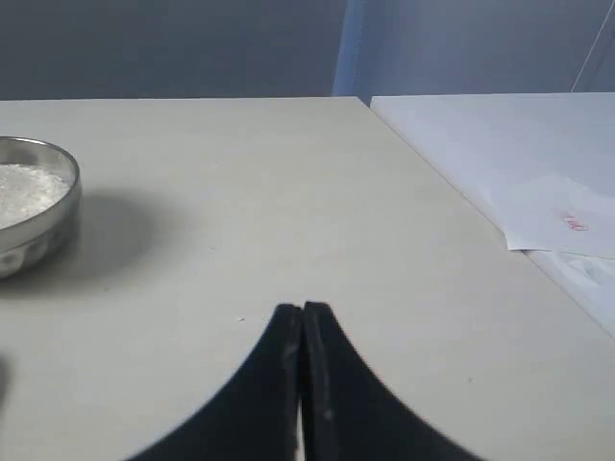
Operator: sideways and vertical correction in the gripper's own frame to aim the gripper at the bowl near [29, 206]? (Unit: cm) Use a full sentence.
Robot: In the gripper's own frame, pointing the fingers straight at the bowl near [29, 206] calls for a shift of 20.8 cm to the left and 5.2 cm down.
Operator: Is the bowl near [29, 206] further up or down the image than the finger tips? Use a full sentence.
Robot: The bowl near [29, 206] is further up in the image.
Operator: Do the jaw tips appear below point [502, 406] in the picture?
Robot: No.
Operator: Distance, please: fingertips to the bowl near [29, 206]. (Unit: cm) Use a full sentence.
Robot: The bowl near [29, 206] sits 32.5 cm from the gripper's fingertips.
